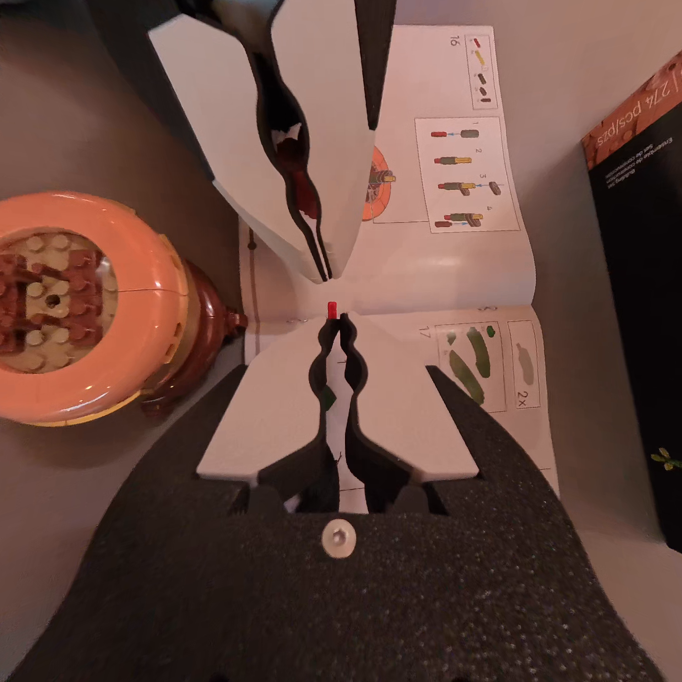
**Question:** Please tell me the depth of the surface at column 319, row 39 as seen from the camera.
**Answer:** Roughly 87 mm.

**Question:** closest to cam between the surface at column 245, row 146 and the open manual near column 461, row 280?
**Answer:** The surface at column 245, row 146 is nearer.

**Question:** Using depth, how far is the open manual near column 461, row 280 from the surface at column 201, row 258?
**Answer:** It comes to 157 mm.

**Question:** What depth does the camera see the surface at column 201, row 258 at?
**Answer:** Estimated at 169 mm.

